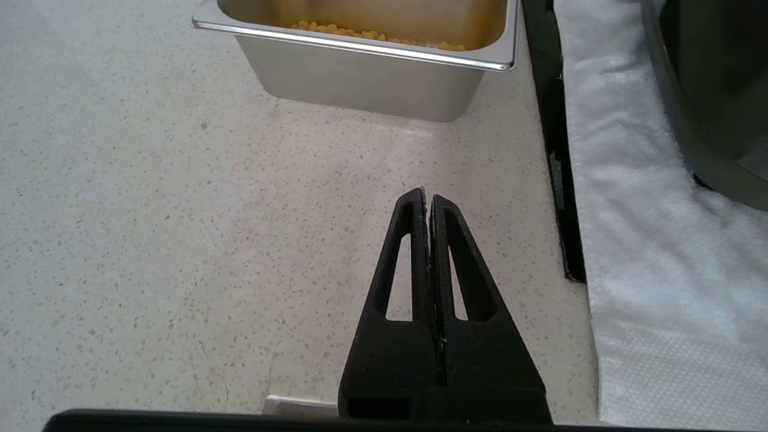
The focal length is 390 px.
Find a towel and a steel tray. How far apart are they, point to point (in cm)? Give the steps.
Towel: pixel (636, 240), depth ~ 27.4 cm
Steel tray: pixel (372, 77), depth ~ 28.5 cm
Gap in the image plane ~ 22.2 cm
Depth gap = 28.5 - 27.4 = 1.1 cm
Distance = sqrt(gap in the image plane**2 + depth gap**2) = sqrt(22.2**2 + 1.1**2) = 22.2 cm
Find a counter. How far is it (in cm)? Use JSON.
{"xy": [150, 210], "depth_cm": 29.4}
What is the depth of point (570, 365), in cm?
24.4
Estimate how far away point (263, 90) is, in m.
0.35
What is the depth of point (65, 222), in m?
0.29
